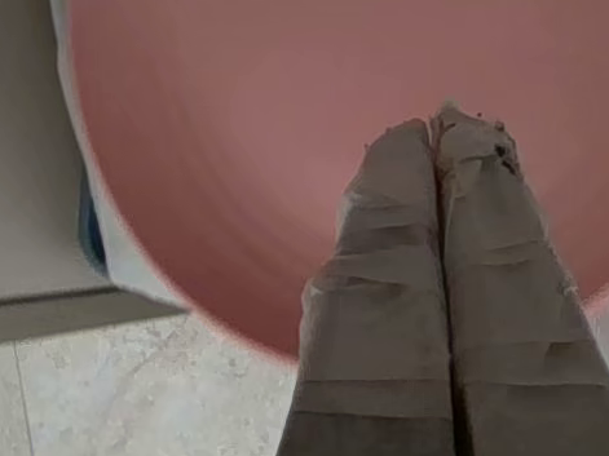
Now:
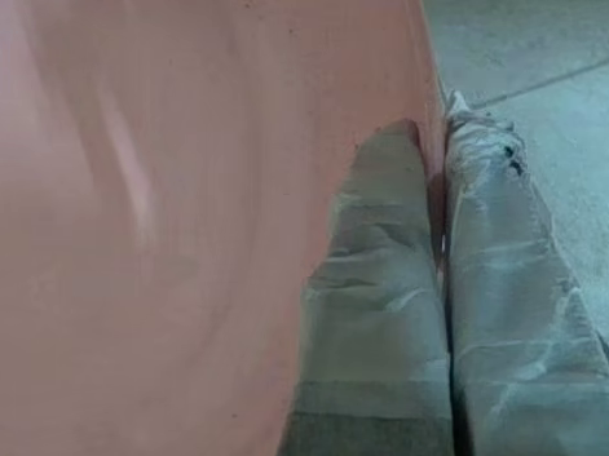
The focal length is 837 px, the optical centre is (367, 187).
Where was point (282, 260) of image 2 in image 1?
out of view
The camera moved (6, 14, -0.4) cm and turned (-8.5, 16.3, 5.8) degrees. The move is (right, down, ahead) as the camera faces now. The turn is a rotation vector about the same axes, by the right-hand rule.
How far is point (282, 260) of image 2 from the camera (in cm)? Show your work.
In image 1: out of view, so can't triangulate
Depth by eye ≈ 16.6 cm
